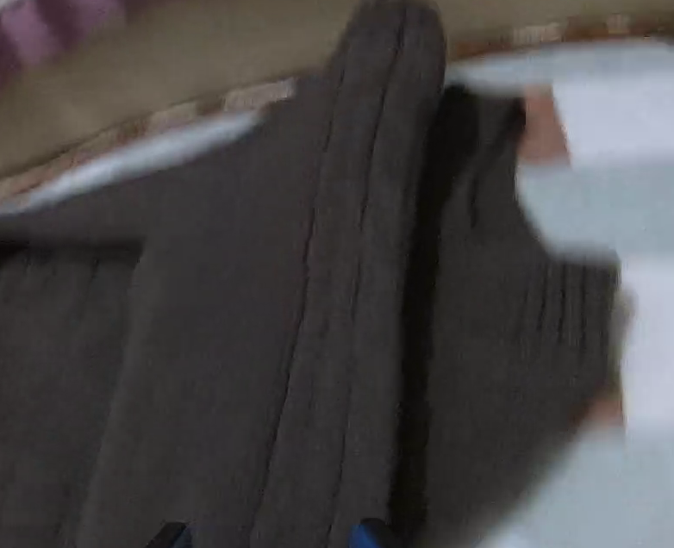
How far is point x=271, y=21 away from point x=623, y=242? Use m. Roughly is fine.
0.24
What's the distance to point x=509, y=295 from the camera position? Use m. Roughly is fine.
0.24
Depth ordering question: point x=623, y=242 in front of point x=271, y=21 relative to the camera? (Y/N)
Y
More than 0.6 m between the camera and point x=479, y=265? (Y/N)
N
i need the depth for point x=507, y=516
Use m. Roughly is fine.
0.19
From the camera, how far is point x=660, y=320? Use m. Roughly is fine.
0.22
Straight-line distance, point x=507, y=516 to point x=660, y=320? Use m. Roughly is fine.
0.09
